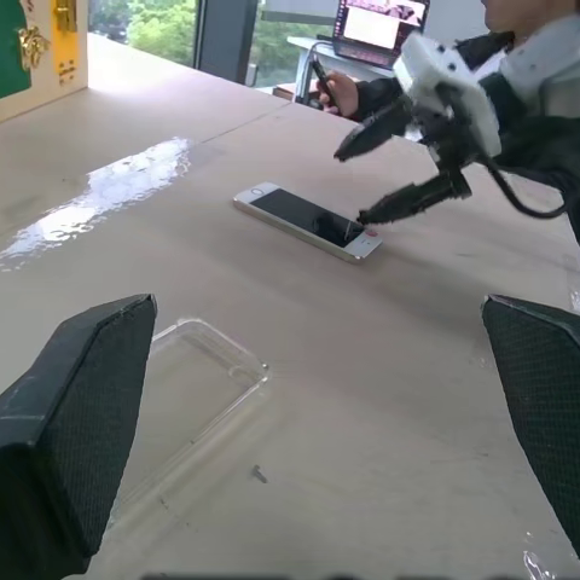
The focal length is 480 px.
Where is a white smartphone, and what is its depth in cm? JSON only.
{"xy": [268, 202], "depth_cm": 38.3}
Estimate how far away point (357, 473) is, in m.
0.206
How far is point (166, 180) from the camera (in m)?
0.390
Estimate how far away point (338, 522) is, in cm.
18.6
